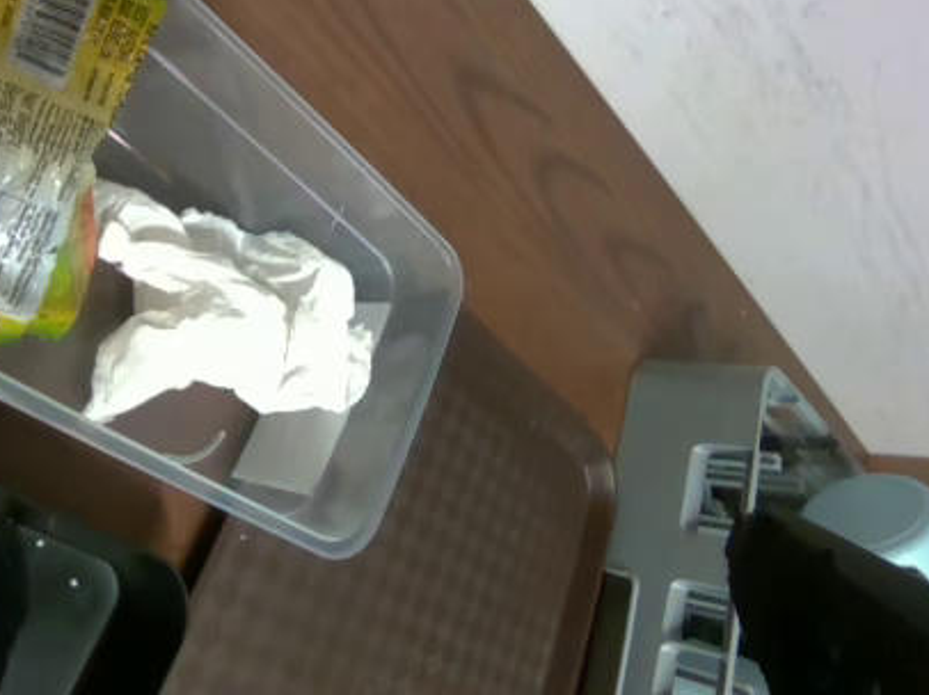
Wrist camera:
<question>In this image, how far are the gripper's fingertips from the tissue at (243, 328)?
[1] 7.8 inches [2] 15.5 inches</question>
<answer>1</answer>
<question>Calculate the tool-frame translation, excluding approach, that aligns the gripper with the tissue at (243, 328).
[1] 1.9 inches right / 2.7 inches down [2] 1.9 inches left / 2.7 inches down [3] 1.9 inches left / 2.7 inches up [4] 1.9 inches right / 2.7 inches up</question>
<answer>2</answer>
